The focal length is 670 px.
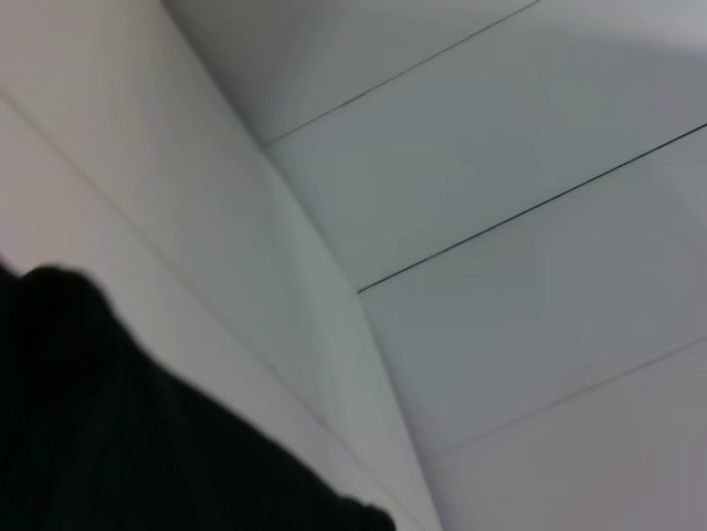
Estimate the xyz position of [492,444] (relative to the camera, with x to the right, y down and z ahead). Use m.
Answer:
(0.223, 0.266, 1.033)

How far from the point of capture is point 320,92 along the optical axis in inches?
41.23

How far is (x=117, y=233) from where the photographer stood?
16.79 inches

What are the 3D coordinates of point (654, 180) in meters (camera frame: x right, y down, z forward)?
(0.530, -0.153, 1.166)

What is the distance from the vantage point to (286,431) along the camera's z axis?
552 millimetres

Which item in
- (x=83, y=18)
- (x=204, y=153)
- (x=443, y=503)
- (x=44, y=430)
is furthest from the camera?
(x=443, y=503)

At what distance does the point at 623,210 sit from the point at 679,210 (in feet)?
0.280

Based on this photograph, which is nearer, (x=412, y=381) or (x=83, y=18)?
(x=83, y=18)

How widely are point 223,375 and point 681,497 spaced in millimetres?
700

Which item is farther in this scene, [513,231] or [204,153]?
[513,231]

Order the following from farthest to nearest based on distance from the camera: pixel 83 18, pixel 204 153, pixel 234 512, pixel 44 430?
pixel 204 153 > pixel 83 18 > pixel 234 512 > pixel 44 430

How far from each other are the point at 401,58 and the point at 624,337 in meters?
0.548

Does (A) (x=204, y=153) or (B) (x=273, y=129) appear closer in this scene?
(A) (x=204, y=153)

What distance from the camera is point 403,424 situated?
109.9 cm

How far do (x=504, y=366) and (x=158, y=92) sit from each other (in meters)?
0.693

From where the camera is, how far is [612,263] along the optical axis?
1.114 metres

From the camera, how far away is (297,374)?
66.2cm

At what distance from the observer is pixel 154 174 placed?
0.547 m

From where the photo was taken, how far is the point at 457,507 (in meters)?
1.004

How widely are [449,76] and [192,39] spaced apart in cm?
39.4

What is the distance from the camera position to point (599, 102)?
1.135 meters

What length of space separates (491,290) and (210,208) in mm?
665

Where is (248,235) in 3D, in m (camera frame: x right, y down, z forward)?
(-0.107, -0.038, 0.737)
